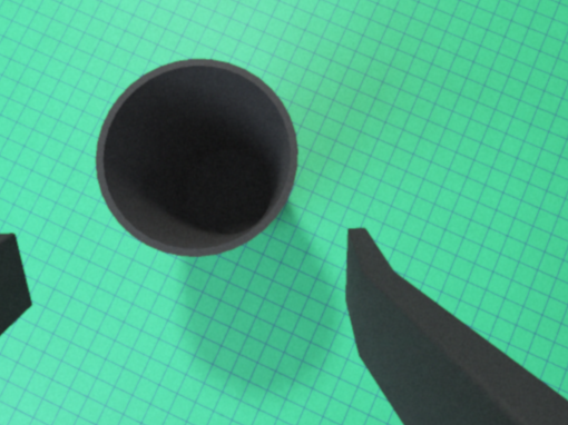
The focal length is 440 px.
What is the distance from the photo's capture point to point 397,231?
24.7 cm

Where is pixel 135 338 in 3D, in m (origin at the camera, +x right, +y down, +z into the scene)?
(-0.082, 0.069, 0.244)

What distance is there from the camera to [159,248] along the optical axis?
16.5 cm

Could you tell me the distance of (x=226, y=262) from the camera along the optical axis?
0.248 meters

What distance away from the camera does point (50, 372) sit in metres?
0.243

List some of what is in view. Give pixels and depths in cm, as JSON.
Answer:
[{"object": "cup", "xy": [196, 157], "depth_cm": 24.6}]

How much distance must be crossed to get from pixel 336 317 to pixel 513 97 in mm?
163

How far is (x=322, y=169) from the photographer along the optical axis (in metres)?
0.253

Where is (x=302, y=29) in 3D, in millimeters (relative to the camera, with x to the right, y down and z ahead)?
(11, -109, 264)

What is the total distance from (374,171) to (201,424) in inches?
6.61

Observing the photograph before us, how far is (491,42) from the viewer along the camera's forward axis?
0.852 ft

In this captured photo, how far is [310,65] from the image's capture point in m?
0.261

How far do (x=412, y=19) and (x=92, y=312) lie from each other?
0.250 m

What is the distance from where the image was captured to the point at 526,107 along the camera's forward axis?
10.01 inches

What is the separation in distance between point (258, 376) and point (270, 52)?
185 millimetres
